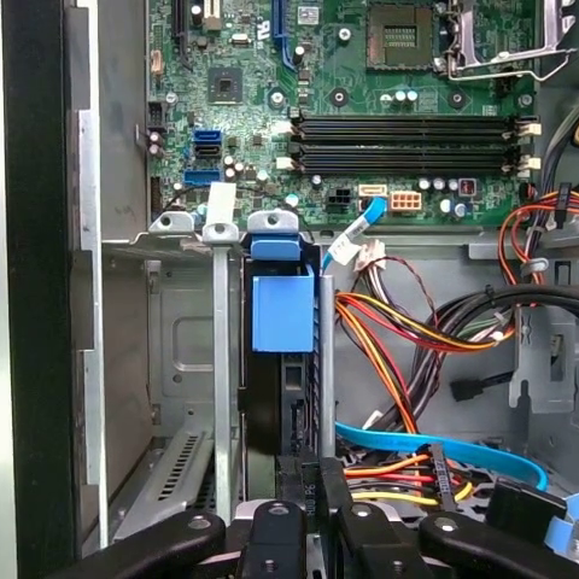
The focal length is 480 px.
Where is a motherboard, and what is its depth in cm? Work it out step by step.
Pixel: (322, 105)
Edges: (147, 114), (531, 114)
Apparent size = 531 - 147 = 384 px
True size ≈ 24.4 cm
Distance = focal length · true size / apparent size = 480 · 24.4 / 384 = 30.5 cm
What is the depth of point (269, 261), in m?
0.166
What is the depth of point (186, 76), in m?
0.299
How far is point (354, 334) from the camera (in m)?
0.259
